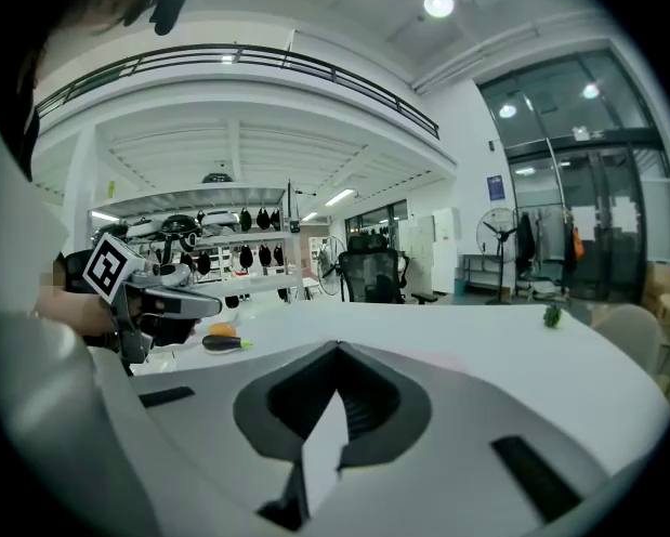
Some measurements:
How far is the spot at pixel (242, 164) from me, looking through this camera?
2.20 m

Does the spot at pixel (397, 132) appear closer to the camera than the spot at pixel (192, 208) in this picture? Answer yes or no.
No

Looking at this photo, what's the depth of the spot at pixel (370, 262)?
1.34 m

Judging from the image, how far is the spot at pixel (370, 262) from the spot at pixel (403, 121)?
2.03 m

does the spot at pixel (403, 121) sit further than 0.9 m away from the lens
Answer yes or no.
Yes

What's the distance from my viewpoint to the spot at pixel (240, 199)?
1.40 m

